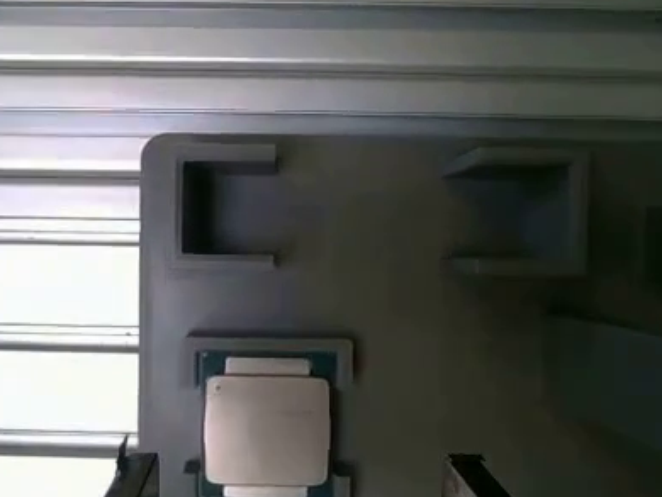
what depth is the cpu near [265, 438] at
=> About 223 millimeters.
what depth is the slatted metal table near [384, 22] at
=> About 250 millimeters.
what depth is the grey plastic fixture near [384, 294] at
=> About 242 millimeters.
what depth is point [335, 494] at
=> About 231 millimeters.
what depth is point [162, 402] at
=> About 233 millimeters.
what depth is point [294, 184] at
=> About 239 millimeters.
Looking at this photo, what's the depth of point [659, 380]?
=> About 177 millimeters.
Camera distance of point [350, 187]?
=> About 241 millimeters.
